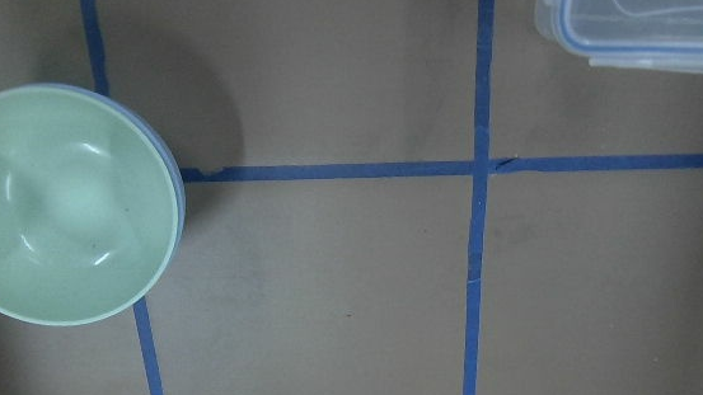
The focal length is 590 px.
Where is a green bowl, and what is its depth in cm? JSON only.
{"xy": [76, 201], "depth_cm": 39.4}
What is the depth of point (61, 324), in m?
0.349
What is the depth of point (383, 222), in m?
0.415
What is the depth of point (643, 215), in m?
0.415
